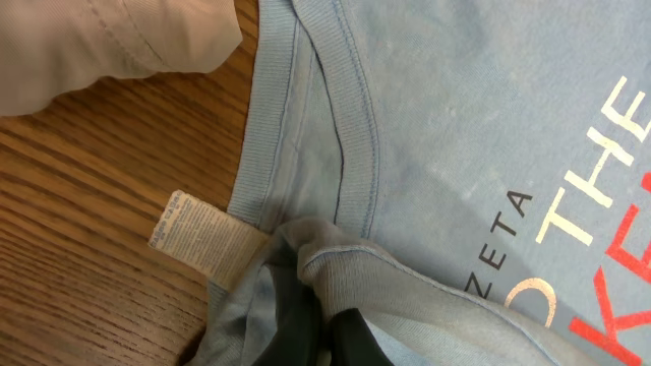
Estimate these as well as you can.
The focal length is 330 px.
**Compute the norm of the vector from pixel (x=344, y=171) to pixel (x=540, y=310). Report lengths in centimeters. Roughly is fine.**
13 centimeters

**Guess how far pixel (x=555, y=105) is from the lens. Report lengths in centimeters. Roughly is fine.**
17 centimeters

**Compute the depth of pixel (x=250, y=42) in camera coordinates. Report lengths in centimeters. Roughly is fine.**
14 centimeters

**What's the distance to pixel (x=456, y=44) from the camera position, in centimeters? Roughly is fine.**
16 centimeters

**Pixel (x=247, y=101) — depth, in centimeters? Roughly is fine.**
14 centimeters

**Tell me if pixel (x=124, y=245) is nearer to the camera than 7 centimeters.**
no

